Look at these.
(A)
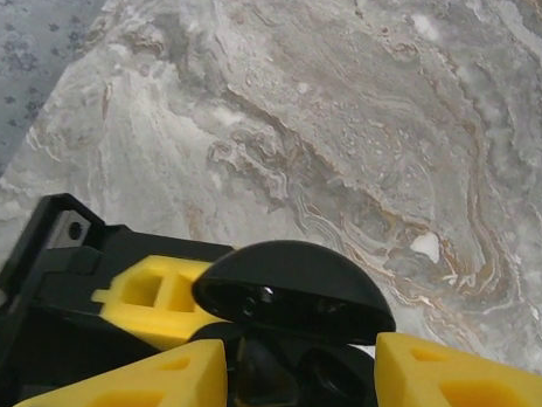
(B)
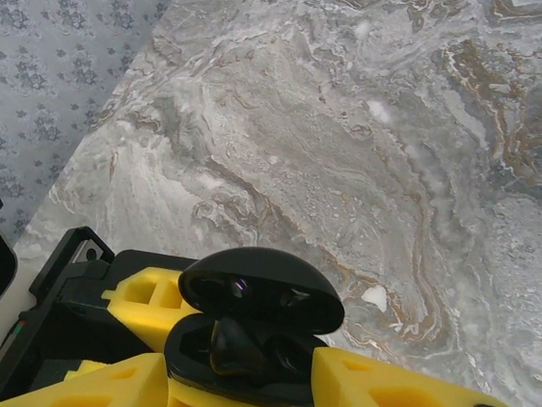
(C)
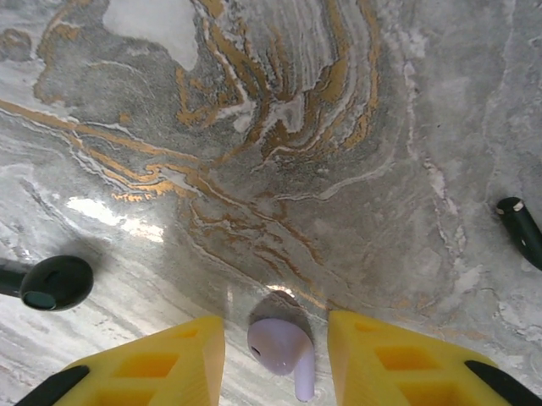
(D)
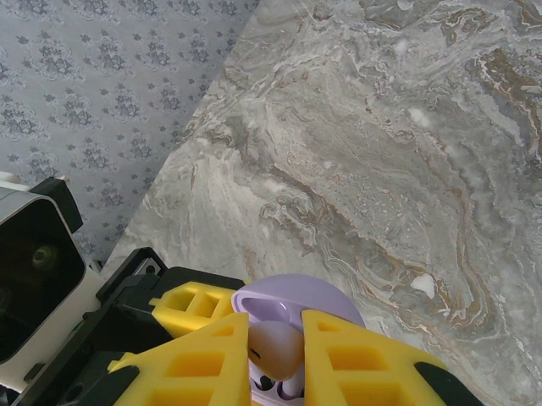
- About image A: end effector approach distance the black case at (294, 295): 1.1cm
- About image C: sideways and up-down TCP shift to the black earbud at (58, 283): left 5.3cm / up 2.0cm
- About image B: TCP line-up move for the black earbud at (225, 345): left 0.4cm / up 0.0cm
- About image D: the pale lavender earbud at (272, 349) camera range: 8.8cm
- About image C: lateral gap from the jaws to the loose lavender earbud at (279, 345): right 0.1cm
